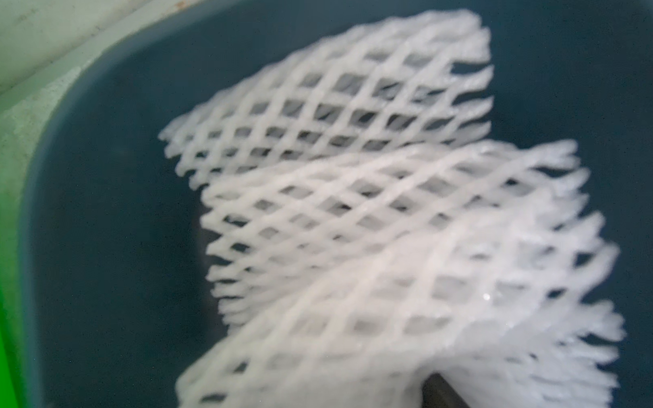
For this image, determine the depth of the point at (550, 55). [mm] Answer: 70 mm
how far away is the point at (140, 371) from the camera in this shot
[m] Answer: 0.088 m
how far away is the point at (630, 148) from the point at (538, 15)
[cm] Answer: 3.7 cm
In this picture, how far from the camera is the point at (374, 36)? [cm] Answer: 7.6 cm
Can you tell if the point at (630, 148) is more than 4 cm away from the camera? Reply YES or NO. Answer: YES
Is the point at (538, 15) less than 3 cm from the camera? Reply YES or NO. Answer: NO
